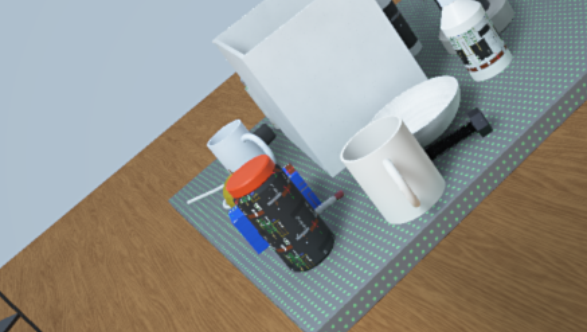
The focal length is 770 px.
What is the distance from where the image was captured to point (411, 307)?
1.984m

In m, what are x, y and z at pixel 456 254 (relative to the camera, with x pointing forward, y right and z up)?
(2.044, 0.438, -0.239)

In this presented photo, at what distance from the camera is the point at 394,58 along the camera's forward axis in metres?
1.099

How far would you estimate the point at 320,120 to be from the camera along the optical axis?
109.5 cm

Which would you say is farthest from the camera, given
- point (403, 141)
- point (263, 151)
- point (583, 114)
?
point (583, 114)

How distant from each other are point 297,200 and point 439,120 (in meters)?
0.211

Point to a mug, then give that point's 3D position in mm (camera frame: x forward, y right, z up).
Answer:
(392, 170), at (822, 107, -4)

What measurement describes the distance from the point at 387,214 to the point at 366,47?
29.8cm

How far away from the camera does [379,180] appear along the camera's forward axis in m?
0.859

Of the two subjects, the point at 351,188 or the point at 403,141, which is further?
the point at 351,188

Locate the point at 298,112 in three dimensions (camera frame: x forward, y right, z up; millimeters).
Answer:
(1085, 8, 76)

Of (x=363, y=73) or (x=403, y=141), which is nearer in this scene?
(x=403, y=141)

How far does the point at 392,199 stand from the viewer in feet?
2.849

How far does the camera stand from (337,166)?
3.668ft

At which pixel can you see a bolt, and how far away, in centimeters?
[461, 135], 92.7 centimeters

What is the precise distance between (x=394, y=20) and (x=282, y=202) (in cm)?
52.6

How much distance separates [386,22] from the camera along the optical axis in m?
1.084

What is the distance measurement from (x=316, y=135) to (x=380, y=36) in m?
0.168

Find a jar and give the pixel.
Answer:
(281,214)

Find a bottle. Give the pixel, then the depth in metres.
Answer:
[472, 35], 1.026 metres

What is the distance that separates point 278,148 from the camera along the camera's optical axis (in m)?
1.379
